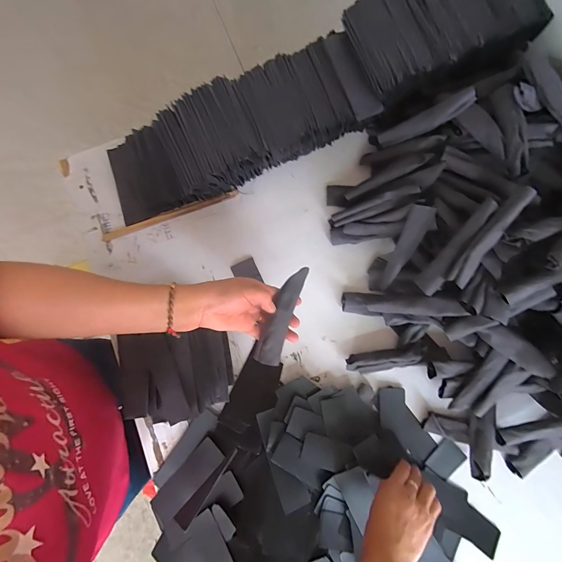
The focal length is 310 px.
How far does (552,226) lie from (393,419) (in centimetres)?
37.8

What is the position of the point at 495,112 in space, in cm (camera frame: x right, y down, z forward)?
(33.5, -26.3, 48.8)

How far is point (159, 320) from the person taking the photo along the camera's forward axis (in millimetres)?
383

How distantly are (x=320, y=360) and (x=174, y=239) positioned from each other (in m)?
0.354

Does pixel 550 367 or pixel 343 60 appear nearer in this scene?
pixel 550 367

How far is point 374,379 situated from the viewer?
0.547 meters

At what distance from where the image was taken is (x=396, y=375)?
0.540m

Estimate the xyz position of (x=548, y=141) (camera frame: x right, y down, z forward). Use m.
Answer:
(0.390, -0.203, 0.457)

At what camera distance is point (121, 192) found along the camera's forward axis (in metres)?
0.609

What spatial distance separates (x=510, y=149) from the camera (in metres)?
0.442

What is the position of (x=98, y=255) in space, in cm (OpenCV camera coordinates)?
(-34.9, -4.9, 59.9)

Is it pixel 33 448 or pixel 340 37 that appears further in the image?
pixel 340 37

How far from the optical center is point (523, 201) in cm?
40.5

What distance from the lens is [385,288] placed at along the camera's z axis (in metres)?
0.539

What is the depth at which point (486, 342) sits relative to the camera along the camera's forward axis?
0.477 m

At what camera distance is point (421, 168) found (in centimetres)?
50.0

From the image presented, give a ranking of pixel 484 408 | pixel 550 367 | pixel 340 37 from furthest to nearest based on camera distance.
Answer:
pixel 340 37 > pixel 484 408 > pixel 550 367

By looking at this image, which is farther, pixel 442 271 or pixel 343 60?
pixel 343 60

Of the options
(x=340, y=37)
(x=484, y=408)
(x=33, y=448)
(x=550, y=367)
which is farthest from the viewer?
(x=340, y=37)

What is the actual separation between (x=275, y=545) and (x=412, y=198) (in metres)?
0.565

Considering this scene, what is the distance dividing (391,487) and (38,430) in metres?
0.432

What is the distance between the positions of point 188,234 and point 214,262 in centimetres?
7.6

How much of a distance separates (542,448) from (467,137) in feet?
1.674
